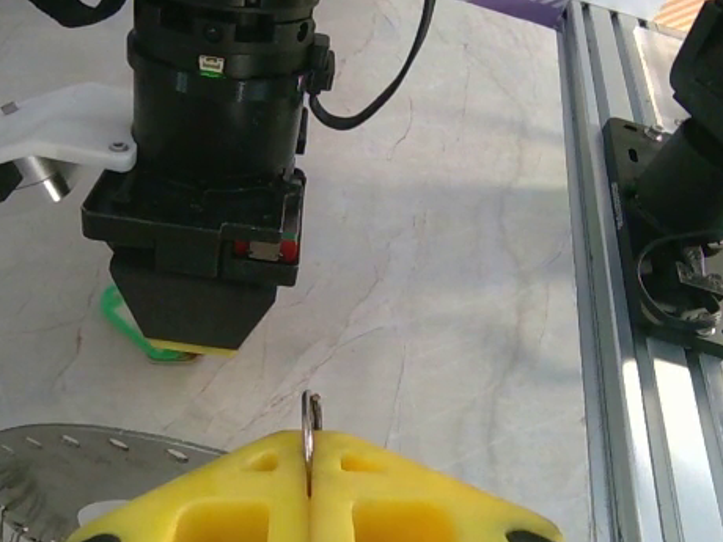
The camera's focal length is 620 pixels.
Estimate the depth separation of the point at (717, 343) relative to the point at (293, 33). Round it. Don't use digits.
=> Eighteen centimetres
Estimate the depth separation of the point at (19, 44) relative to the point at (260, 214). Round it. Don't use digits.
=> Nineteen centimetres
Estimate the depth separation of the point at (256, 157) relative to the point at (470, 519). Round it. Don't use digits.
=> Twelve centimetres
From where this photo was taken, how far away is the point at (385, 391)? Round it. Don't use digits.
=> Twenty-nine centimetres
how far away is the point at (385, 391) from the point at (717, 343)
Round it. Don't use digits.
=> Nineteen centimetres
